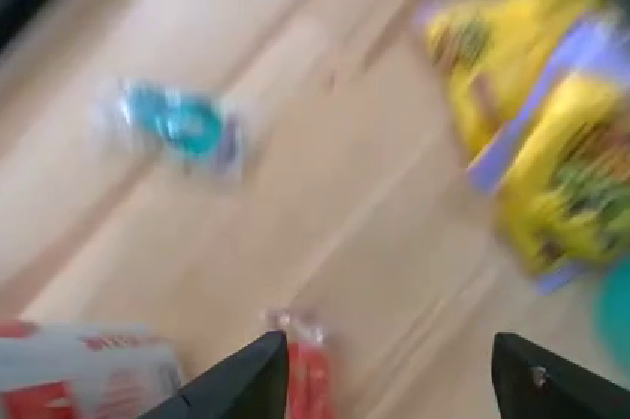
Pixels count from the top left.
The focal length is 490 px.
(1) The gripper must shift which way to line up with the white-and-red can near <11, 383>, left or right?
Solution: left
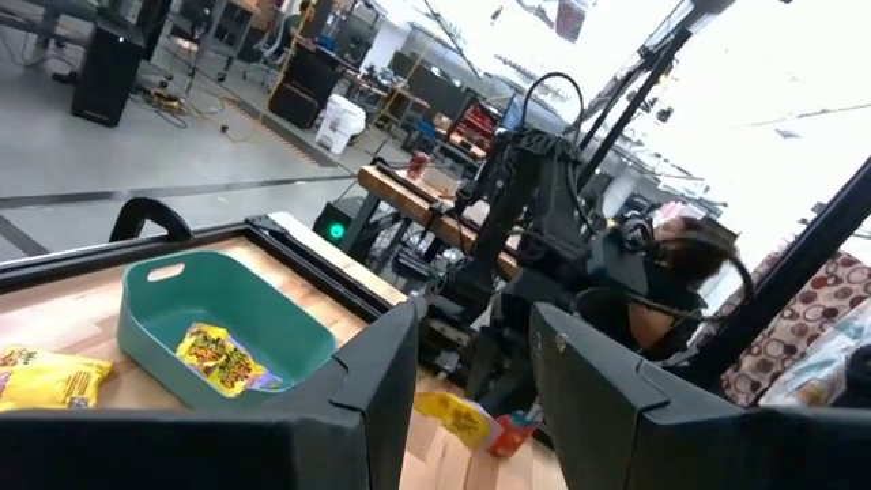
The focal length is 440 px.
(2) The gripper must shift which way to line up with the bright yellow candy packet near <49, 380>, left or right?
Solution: left
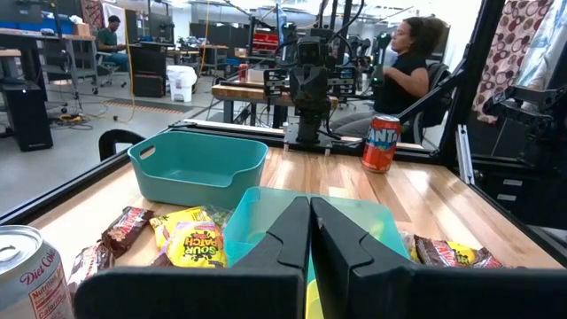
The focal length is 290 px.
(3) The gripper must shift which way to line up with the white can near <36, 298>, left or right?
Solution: left
